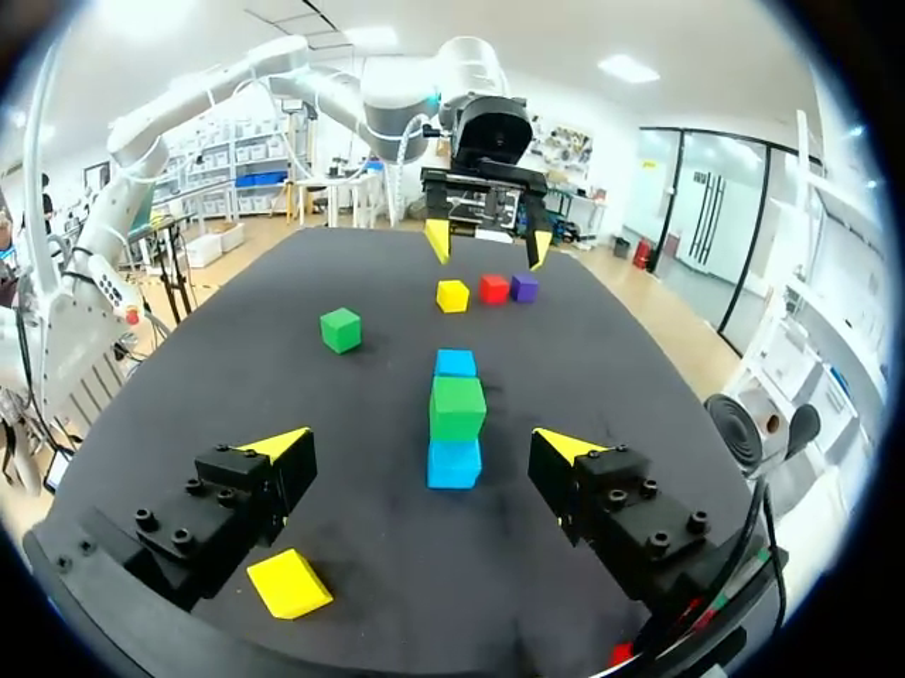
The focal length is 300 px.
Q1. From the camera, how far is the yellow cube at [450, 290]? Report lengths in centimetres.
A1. It's roughly 36.9 cm from the lens.

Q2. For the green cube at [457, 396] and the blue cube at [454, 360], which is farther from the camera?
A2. The blue cube is further.

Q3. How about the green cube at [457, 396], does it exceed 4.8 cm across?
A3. no

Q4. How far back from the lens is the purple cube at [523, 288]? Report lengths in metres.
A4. Around 0.417 m.

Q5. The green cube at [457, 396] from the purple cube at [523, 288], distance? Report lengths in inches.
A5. I'd say 11.3 in.

